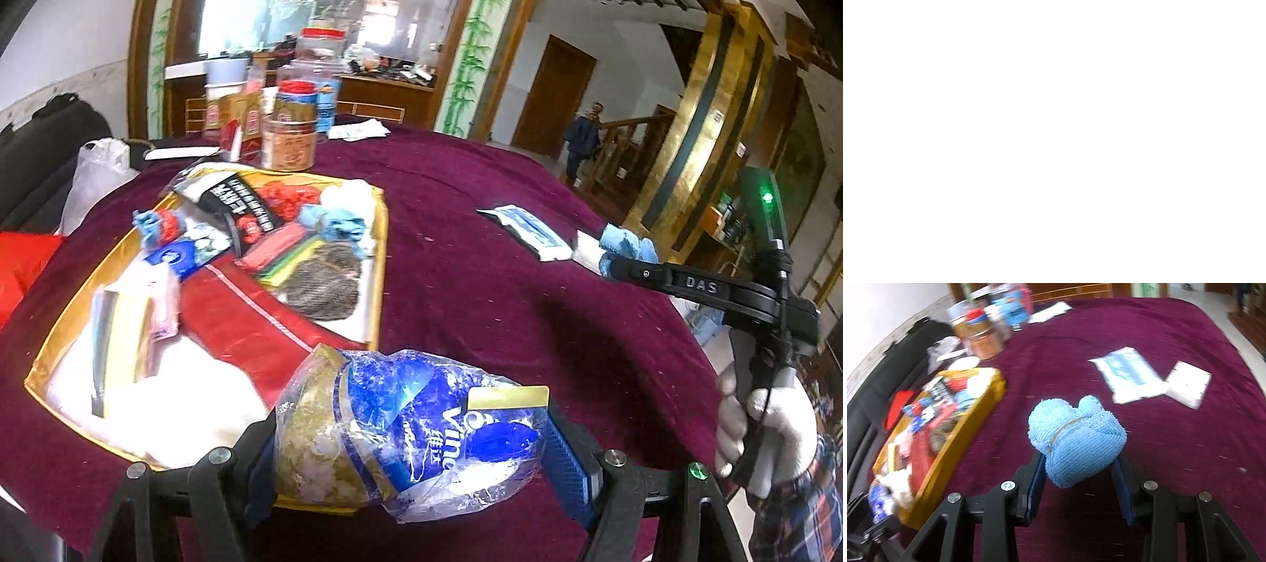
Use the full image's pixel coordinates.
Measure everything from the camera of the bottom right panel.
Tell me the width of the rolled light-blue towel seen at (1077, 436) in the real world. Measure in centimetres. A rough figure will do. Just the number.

5

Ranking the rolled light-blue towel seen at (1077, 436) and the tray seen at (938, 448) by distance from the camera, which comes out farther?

tray

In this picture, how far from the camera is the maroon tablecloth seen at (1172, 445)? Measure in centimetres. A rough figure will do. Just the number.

21

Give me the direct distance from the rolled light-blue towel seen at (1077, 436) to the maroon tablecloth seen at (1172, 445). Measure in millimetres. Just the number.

166

